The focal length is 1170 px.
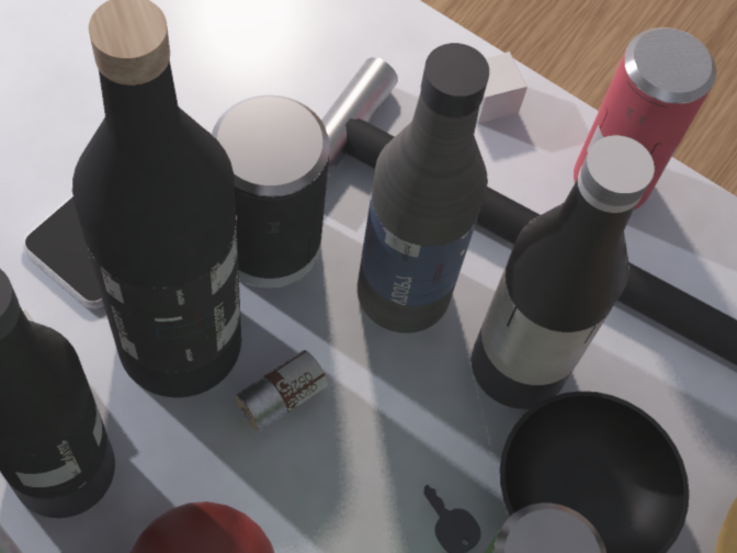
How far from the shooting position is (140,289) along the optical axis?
56.5cm

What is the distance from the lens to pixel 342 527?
67.0 cm

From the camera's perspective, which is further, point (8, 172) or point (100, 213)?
point (8, 172)

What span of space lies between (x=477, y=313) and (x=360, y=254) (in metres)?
0.084

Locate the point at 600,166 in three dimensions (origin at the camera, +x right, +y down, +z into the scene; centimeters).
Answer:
(10.2, -4.9, 51.8)

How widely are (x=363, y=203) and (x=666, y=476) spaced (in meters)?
0.255

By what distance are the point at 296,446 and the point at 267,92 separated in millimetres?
254

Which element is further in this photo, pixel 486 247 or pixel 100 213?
pixel 486 247

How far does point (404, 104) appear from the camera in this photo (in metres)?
0.805

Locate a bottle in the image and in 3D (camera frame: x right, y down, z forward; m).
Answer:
(562, 279), at (0.095, 0.001, 0.575)

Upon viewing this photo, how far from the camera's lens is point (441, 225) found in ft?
1.989

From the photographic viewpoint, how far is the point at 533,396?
69.3cm

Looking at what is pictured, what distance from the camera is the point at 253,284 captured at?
0.728 metres

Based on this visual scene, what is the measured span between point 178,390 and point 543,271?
0.236 m

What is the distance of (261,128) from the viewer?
64.2 cm

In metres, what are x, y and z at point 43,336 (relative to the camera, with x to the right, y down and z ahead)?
(-0.148, 0.027, 0.527)

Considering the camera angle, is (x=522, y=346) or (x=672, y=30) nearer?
(x=522, y=346)

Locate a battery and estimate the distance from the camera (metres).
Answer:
(281, 390), 0.678 metres

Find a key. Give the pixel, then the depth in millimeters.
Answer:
(453, 526), 673 millimeters

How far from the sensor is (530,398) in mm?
696
